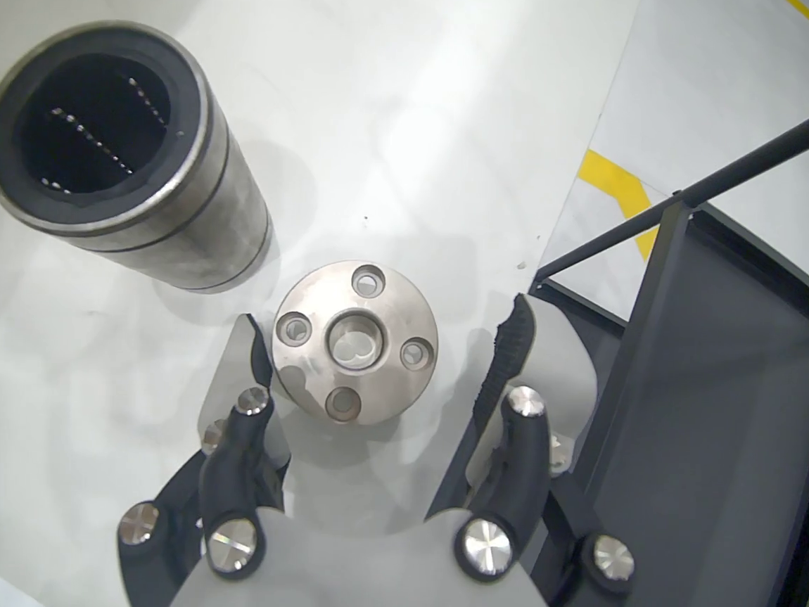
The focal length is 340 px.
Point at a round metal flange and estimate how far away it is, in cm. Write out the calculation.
Pixel: (354, 344)
Opposite edges: (274, 323), (435, 361)
Span in pixels = √((435 - 274)² + (361 - 323)²) = 165 px
Real span ≈ 5.4 cm
Depth = focal length · real span / span in pixels = 340 · 5.4 / 165 = 11.1 cm
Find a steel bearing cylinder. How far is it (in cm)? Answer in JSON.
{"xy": [126, 161], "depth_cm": 10.1}
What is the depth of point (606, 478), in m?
0.356
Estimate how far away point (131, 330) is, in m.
0.132
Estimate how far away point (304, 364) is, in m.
0.107
